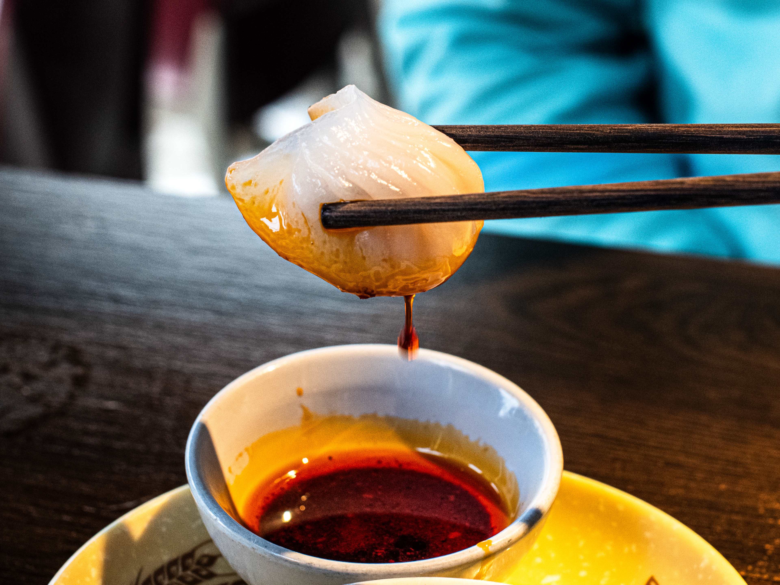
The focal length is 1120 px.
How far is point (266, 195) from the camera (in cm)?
23.0
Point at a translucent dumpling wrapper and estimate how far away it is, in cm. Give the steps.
Location: (359, 171)
Edge pixels: (232, 165), (480, 228)
Size in pixels = √((480 − 232)² + (228 − 165)²) = 256 px
Actual size ≈ 5.2 cm
Distance from the camera = focal length × actual size / size in pixels = 1120 × 5.2 / 256 = 22.8 cm
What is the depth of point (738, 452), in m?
0.294
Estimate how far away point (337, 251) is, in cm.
22.7
